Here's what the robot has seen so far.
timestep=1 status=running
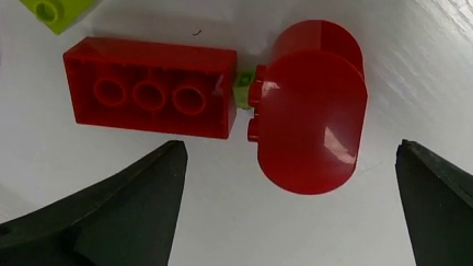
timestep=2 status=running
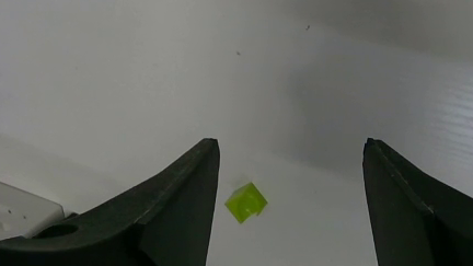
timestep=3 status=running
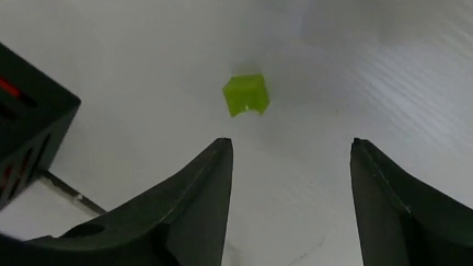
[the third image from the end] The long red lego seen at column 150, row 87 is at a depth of 17.4 cm.
